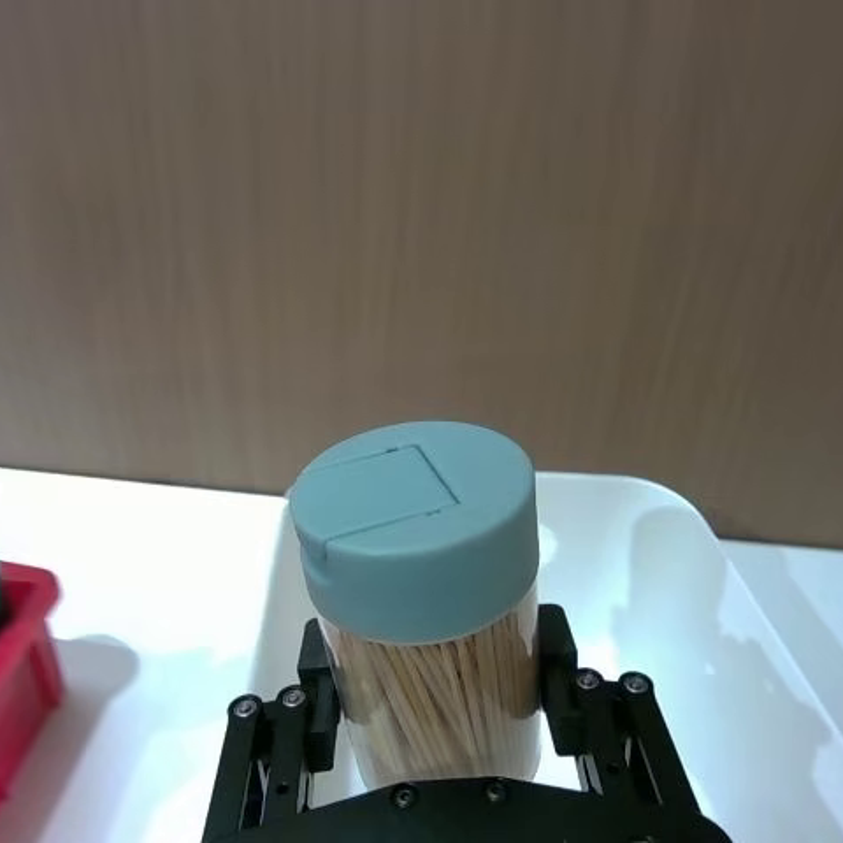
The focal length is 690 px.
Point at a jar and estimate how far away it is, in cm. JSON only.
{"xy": [413, 517], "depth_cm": 11.4}
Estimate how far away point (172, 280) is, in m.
0.412
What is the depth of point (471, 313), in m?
0.404
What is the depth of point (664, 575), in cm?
32.8
